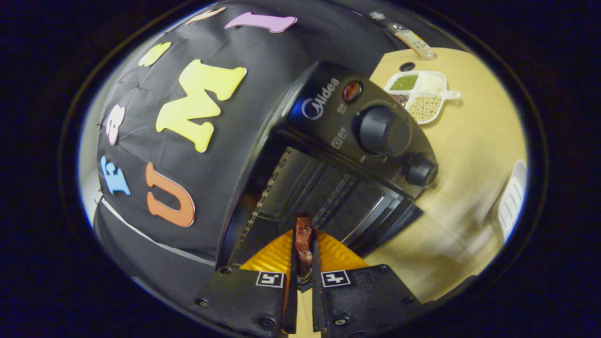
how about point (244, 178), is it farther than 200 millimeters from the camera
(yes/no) No
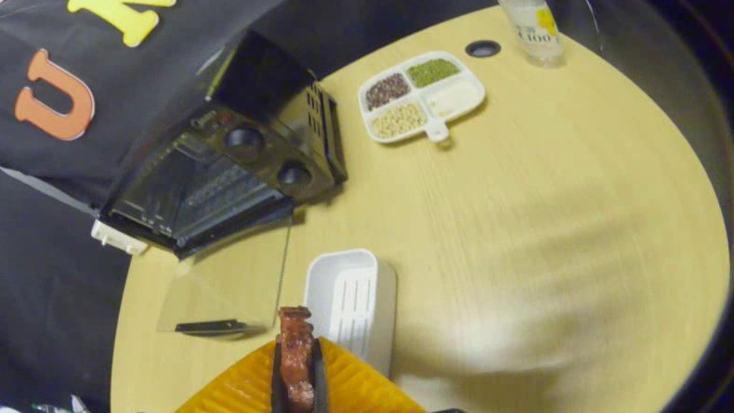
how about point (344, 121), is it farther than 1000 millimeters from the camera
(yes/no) No
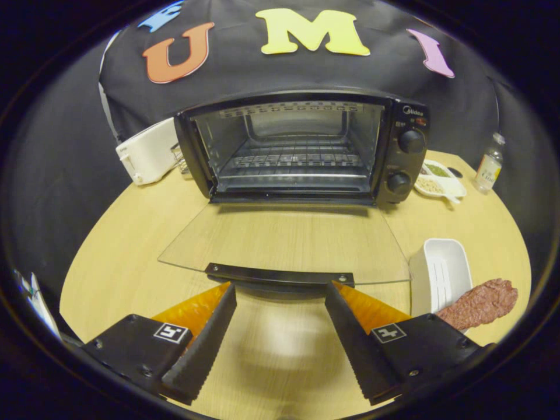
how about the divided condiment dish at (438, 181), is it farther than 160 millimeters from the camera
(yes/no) Yes
